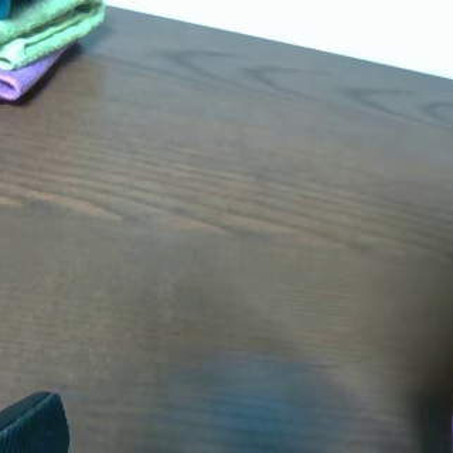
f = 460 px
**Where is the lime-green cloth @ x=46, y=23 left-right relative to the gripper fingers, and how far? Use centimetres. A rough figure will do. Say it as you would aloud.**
Nineteen centimetres left.

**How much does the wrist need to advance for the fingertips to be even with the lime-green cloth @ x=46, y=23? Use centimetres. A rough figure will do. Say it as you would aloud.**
Thirty-six centimetres.

